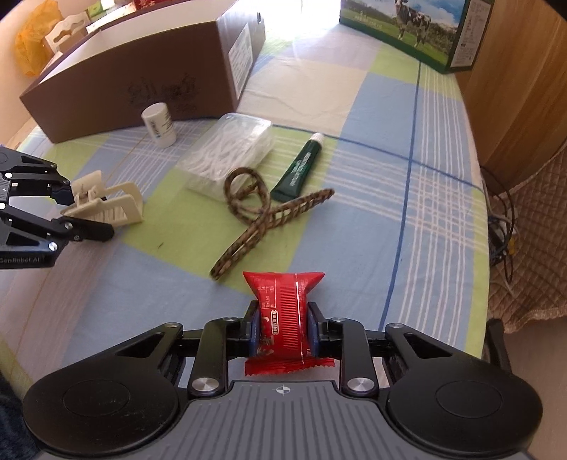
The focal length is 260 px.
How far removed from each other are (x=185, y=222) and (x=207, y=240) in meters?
0.029

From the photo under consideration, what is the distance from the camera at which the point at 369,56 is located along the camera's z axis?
1.124 ft

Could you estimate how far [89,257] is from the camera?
0.202 metres

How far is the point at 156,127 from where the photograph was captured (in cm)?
23.5

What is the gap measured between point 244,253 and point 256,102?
0.198m

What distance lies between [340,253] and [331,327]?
10.3 centimetres

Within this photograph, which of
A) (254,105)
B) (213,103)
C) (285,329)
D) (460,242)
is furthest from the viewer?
(254,105)

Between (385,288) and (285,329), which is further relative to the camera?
(385,288)

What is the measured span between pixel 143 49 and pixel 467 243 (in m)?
0.362

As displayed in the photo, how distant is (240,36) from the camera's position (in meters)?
0.235

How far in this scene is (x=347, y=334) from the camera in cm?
8.5

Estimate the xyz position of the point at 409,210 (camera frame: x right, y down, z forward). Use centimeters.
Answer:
(11.0, -3.0, 21.2)

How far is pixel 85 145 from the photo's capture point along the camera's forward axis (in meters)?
0.283

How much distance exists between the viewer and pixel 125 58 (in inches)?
7.45

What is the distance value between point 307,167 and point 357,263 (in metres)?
0.094

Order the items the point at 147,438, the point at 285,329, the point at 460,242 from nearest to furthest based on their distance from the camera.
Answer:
1. the point at 147,438
2. the point at 285,329
3. the point at 460,242

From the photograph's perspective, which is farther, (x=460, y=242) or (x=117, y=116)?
(x=117, y=116)

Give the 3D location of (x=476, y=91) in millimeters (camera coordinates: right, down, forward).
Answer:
(499, -396, 461)

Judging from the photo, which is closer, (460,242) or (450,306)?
(450,306)

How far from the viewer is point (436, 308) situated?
17.2 cm

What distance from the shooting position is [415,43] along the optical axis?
32.1 centimetres

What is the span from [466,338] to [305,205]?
0.168m

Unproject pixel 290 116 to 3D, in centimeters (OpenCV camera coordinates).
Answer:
(0.8, -14.3, 27.0)
